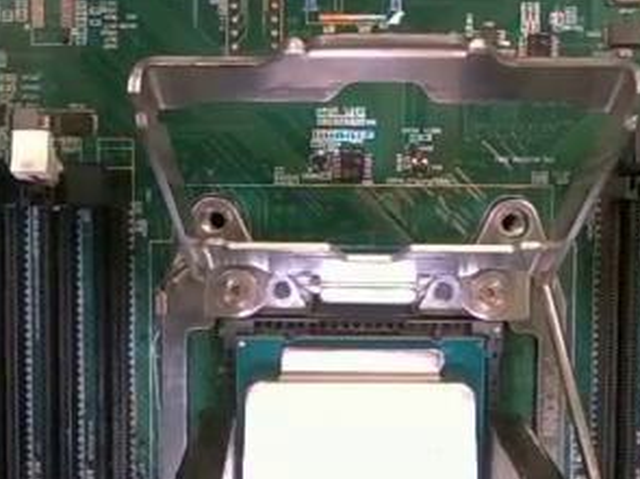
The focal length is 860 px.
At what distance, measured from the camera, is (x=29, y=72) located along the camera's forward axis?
6.26 inches

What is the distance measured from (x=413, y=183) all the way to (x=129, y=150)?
0.05 metres

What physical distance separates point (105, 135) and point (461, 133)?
0.07 metres

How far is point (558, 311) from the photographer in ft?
0.53

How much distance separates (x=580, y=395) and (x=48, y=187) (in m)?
0.10

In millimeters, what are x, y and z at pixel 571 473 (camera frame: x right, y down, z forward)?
(46, 43, 162)

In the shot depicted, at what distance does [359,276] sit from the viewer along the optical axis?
15.5 cm

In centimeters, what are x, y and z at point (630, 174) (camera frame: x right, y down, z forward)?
(5.2, -1.1, 14.6)

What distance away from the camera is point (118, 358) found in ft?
0.53

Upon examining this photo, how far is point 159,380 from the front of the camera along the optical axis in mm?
162

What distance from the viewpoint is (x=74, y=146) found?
6.32 inches

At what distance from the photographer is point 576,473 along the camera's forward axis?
0.16 m

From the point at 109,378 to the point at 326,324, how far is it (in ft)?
0.14

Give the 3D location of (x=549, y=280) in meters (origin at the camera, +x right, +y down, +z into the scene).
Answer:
(0.042, 0.007, 0.158)

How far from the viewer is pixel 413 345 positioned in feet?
0.51

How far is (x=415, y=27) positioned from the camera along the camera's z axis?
15.7 centimetres

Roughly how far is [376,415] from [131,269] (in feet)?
0.17

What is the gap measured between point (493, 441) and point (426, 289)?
0.095 feet
